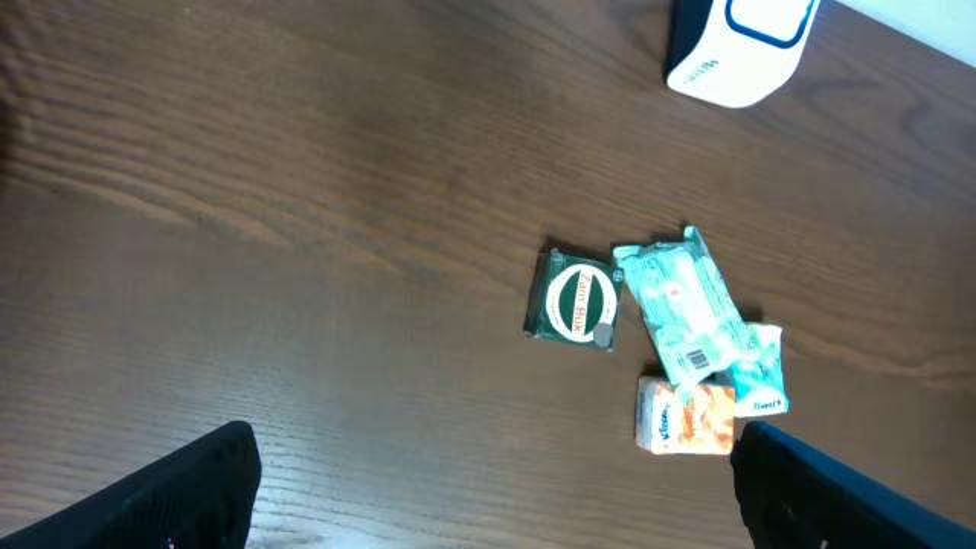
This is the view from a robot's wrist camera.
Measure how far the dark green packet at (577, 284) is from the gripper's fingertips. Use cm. 27
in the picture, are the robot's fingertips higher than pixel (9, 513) yes
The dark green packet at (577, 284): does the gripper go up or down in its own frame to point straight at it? down
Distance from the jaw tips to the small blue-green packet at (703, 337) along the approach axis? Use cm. 24
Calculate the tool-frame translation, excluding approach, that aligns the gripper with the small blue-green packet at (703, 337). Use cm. 16 right, 13 down
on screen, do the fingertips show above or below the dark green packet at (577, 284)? below
